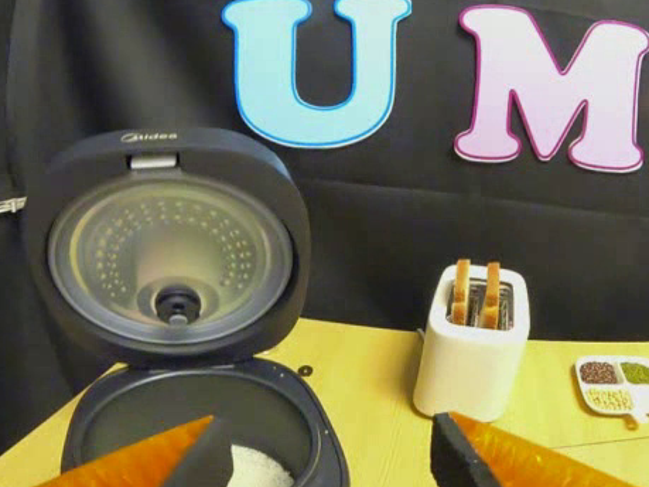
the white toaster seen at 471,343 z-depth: 49.2 centimetres
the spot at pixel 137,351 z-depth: 40.4 centimetres
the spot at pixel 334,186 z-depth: 78.8 centimetres
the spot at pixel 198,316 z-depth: 40.7 centimetres
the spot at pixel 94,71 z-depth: 77.5 centimetres
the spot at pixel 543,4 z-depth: 60.2 centimetres
